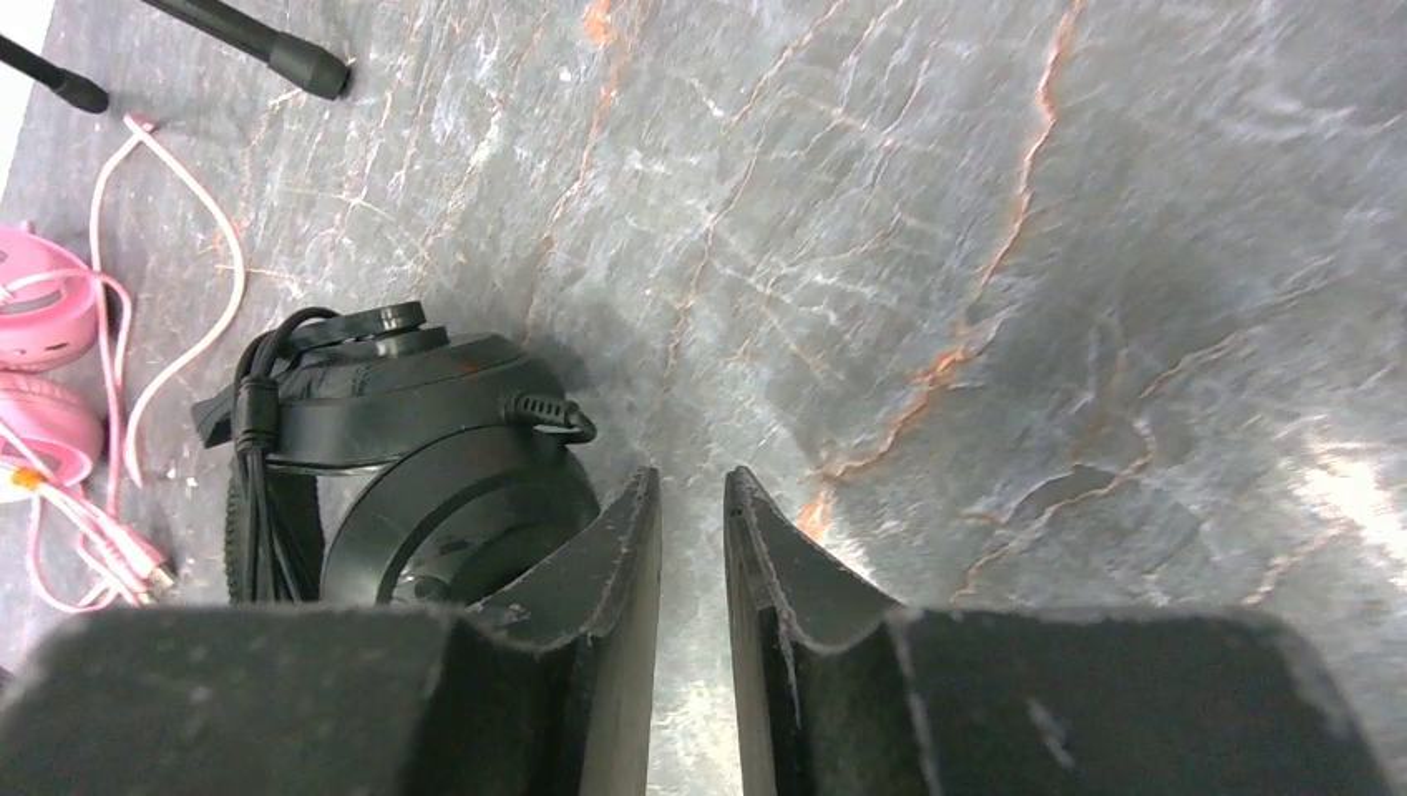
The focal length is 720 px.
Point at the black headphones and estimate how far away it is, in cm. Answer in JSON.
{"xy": [359, 397], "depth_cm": 18.1}
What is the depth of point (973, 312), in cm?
15.8
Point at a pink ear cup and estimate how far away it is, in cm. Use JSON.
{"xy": [50, 307], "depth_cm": 39.5}
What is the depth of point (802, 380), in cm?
18.1
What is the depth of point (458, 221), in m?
0.254
